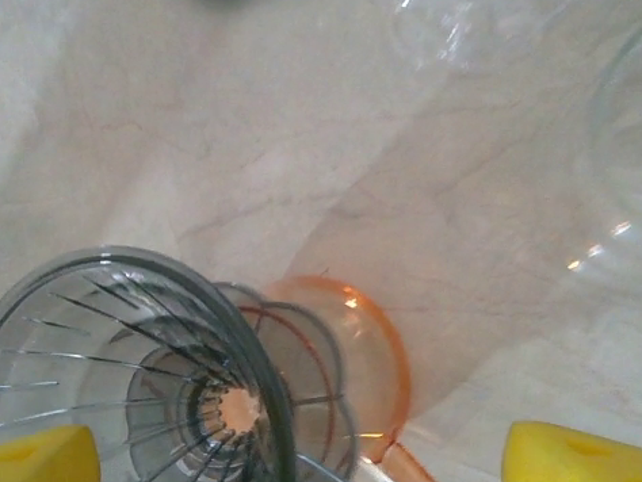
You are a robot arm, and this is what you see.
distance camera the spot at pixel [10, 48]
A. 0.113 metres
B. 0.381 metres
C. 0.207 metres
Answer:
B. 0.381 metres
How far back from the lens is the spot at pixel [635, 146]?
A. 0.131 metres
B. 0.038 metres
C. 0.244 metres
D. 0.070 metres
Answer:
C. 0.244 metres
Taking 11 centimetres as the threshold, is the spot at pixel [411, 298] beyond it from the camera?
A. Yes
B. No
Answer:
A. Yes
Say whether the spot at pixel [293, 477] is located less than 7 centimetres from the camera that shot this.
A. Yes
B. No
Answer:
B. No
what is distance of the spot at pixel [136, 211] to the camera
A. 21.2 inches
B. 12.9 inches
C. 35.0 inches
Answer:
B. 12.9 inches
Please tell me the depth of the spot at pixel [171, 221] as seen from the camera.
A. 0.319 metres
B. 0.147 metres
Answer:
A. 0.319 metres
